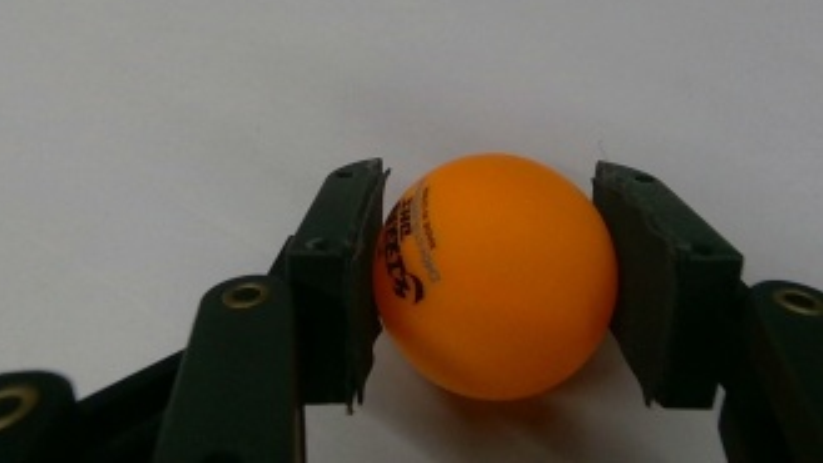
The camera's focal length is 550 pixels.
Before I pick it up, is the orange ball wider than 2in? Format: JSON
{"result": false}
How far into the scene is the orange ball, counting from the camera (inches)? Format: JSON
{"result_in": 2.6}
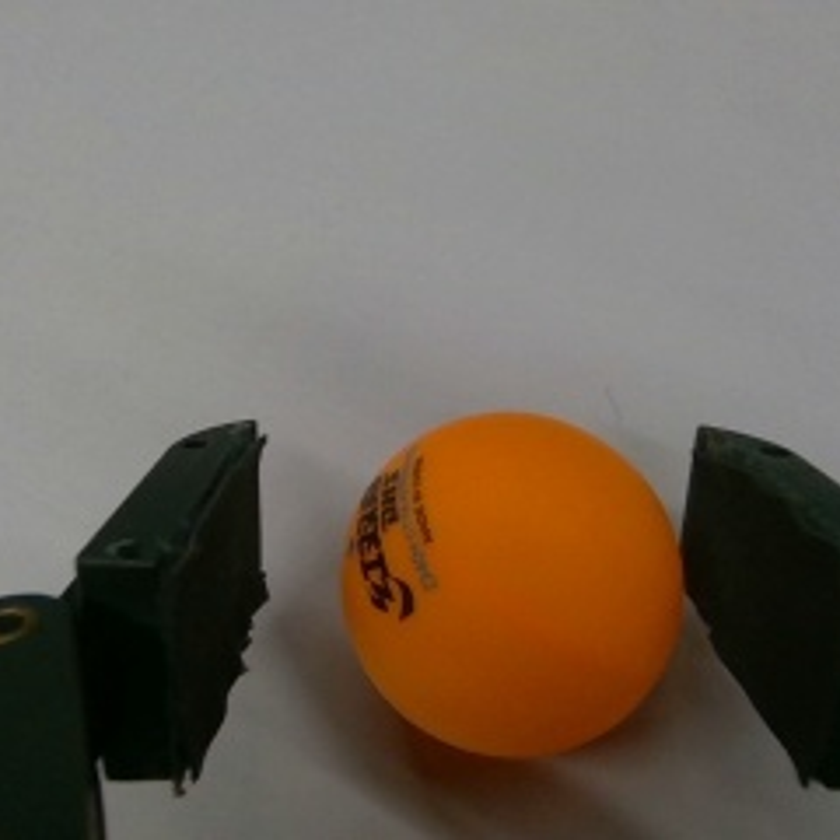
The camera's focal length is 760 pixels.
Before I pick it up, is the glossy orange printed ping-pong ball wider than 3in? Format: JSON
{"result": false}
How far into the scene is the glossy orange printed ping-pong ball, counting from the camera (inches)? Format: JSON
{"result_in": 3.1}
